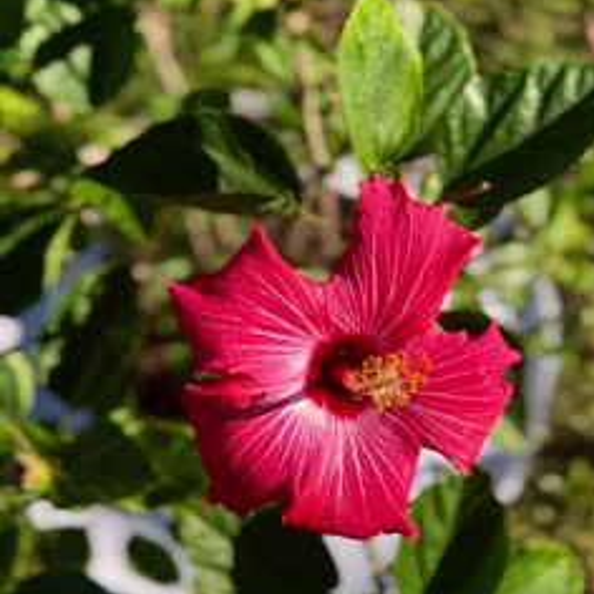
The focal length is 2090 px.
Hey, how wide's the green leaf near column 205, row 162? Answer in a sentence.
In reality, the green leaf near column 205, row 162 is 3.6 cm wide.
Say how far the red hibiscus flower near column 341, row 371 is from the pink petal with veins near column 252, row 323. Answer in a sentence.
The vector from the red hibiscus flower near column 341, row 371 to the pink petal with veins near column 252, row 323 has a length of 4.1 cm.
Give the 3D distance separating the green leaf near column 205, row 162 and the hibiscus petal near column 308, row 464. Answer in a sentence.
Between the green leaf near column 205, row 162 and the hibiscus petal near column 308, row 464, the distance is 10.9 cm.
